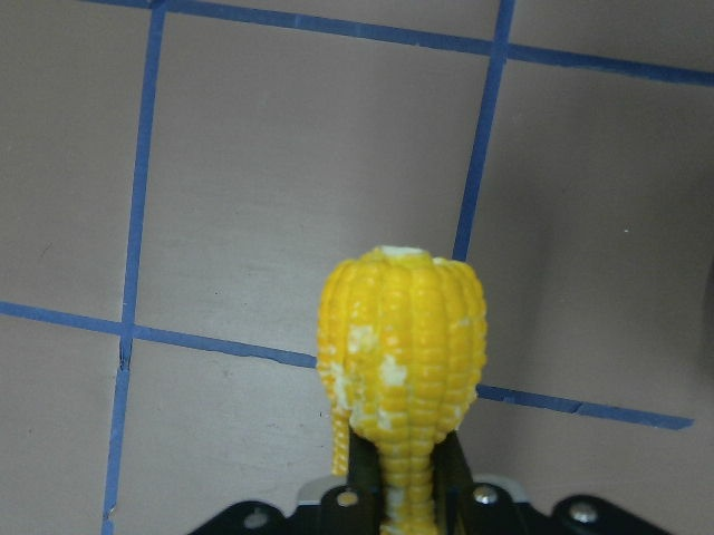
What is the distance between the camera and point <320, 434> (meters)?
0.391
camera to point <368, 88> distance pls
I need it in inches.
14.1
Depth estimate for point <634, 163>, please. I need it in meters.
0.351
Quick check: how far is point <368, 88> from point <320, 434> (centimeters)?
25.5
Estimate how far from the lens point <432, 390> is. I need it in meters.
0.136
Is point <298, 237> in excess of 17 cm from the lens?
Yep.
